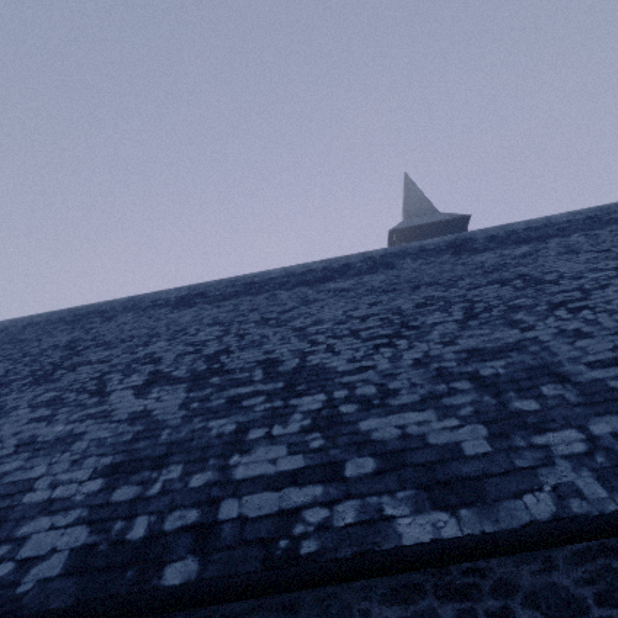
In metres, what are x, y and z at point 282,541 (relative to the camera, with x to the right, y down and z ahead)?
(-0.23, 2.12, 4.35)

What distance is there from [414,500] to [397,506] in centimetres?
18

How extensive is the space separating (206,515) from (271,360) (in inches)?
128

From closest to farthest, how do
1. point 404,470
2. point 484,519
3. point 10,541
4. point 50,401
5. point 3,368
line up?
point 484,519 → point 404,470 → point 10,541 → point 50,401 → point 3,368

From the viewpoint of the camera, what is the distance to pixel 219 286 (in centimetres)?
1243

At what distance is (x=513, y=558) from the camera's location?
4.00 metres

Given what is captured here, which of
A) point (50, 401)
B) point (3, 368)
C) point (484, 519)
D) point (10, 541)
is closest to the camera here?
point (484, 519)

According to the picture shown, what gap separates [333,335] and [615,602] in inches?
211

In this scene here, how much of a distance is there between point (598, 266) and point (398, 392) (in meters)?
5.46

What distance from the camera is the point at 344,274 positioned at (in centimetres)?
1174

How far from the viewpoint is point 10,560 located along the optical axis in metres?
4.93

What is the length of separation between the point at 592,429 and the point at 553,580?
163cm

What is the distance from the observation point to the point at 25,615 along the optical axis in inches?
167

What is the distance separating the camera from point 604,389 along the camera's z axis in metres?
5.30

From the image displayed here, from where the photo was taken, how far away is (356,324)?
8.62 m

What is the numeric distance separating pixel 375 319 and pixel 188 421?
3.81m

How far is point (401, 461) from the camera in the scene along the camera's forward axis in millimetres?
4945

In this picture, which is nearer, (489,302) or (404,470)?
(404,470)

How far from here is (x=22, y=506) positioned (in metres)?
5.66

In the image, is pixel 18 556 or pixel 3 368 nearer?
pixel 18 556

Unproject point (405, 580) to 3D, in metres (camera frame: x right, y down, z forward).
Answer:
(0.85, 2.34, 4.07)

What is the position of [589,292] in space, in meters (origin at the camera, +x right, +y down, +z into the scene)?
(4.83, -0.28, 7.77)
